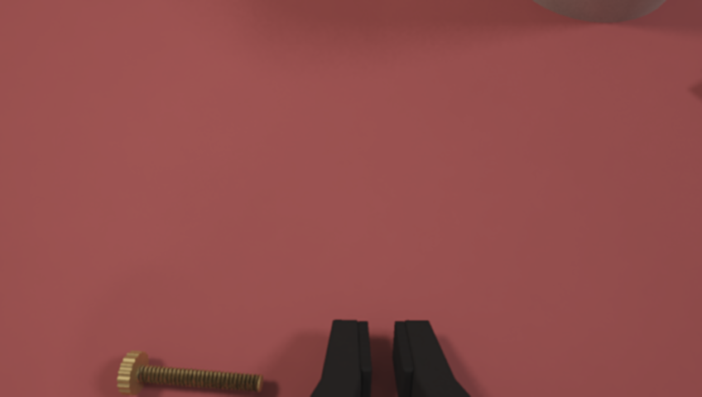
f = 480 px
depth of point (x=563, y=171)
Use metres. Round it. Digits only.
0.14
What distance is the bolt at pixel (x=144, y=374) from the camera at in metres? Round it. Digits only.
0.11
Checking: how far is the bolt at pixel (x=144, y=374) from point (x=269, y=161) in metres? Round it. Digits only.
0.06
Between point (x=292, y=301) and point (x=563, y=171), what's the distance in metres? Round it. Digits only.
0.09
